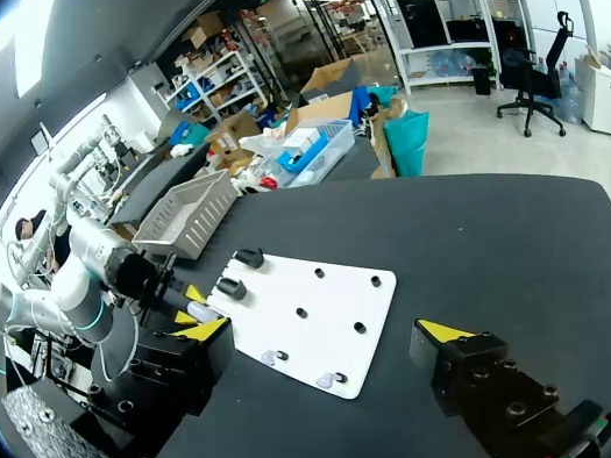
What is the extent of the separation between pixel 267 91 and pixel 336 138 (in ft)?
10.261

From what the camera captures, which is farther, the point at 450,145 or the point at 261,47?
the point at 261,47

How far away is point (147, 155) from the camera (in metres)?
3.555

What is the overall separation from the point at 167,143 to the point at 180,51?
2029mm

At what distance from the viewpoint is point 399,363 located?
0.698 feet

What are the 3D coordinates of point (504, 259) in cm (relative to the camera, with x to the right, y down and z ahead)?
(23.7, 3.7, 22.1)

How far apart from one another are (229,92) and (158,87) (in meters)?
1.960

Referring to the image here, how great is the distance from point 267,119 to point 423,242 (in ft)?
11.058

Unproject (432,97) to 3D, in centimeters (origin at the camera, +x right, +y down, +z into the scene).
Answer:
(139.4, -150.2, 219.9)

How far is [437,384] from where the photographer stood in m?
0.065

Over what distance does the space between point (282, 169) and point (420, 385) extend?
811 mm

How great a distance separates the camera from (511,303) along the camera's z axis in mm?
186

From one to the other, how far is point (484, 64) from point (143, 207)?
134.00 inches

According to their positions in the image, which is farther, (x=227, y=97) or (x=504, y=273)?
(x=227, y=97)

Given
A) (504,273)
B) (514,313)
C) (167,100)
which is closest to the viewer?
(514,313)

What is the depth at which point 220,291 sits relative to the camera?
0.367m

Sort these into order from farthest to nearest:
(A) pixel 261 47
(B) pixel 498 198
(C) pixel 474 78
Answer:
(A) pixel 261 47
(C) pixel 474 78
(B) pixel 498 198

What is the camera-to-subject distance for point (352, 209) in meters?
0.401

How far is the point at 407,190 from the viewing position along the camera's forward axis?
1.224ft

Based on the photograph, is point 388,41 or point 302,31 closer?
point 388,41

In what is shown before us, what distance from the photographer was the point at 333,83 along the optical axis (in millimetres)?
945

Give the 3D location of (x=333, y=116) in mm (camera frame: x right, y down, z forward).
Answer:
(109, -464, 934)

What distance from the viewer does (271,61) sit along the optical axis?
117.20 inches
